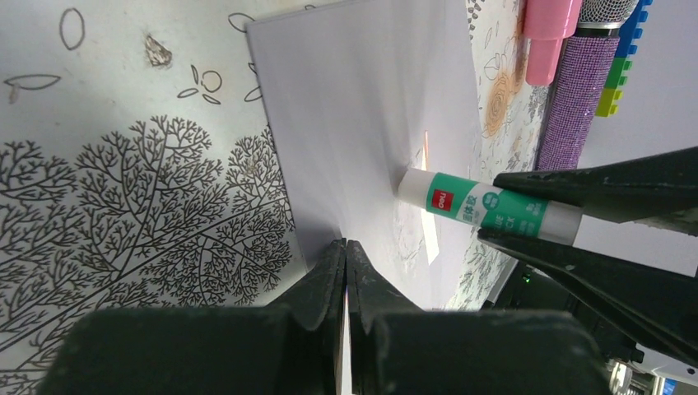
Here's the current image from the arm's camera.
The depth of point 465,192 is 152 mm.
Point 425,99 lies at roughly 174 mm from the camera.
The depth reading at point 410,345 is 31 mm.
